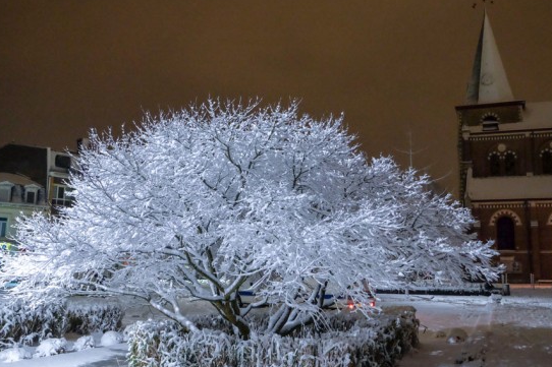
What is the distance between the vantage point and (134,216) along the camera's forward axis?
9241 mm

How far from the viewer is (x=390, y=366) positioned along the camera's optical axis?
10532 mm

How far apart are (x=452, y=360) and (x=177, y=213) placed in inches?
273

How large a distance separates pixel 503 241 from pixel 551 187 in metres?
6.39

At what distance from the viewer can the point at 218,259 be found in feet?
34.3

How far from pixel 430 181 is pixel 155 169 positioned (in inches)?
317

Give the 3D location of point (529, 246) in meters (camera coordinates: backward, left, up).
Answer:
(-42.58, -20.24, -5.06)

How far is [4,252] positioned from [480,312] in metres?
17.1

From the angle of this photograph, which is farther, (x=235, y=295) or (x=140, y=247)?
(x=235, y=295)

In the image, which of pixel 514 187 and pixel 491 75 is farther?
pixel 491 75

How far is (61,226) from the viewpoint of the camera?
10749 mm

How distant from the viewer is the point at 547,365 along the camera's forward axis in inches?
434

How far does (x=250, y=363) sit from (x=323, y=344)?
1.33 metres

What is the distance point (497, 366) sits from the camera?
11.0 metres

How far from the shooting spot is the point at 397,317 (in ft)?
40.2

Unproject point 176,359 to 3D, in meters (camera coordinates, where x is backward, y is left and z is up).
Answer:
(-9.47, 1.71, -3.04)

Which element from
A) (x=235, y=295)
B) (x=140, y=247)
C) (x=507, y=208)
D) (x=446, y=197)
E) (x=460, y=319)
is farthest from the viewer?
(x=507, y=208)

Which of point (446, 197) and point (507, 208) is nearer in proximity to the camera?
point (446, 197)

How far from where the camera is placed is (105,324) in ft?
51.1

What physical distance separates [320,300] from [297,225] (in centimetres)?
359

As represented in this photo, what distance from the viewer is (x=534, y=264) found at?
42550mm

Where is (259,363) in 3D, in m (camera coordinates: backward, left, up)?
(-8.98, 0.27, -2.97)

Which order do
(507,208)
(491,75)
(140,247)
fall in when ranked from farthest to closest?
(491,75) > (507,208) > (140,247)
